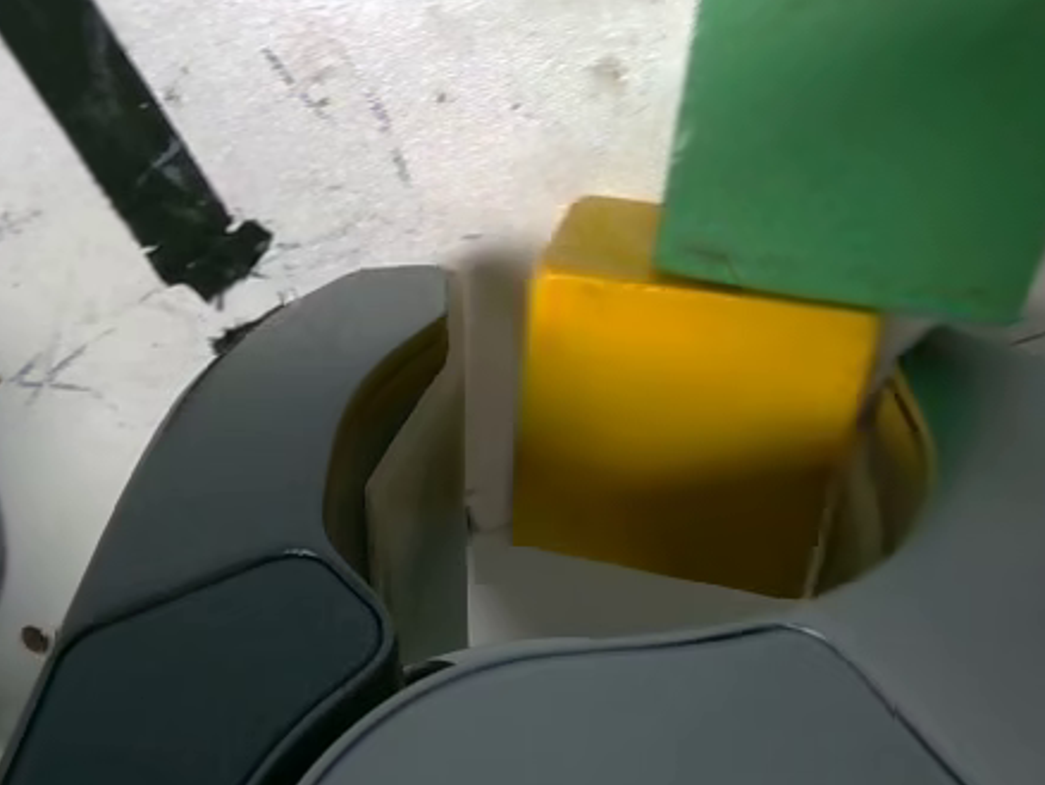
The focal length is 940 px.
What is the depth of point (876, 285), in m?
0.096
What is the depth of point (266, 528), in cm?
7.9
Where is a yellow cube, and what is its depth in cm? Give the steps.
Pixel: (688, 411)
Edge pixels: (525, 361), (852, 431)
Apparent size = sqrt((852 - 525)^2 + (431 - 361)^2) = 334 px
Actual size ≈ 3.7 cm
Depth = focal length * actual size / apparent size = 940 * 3.7 / 334 = 10.4 cm
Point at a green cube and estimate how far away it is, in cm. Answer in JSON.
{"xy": [900, 65], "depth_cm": 8.8}
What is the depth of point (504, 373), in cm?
15.5
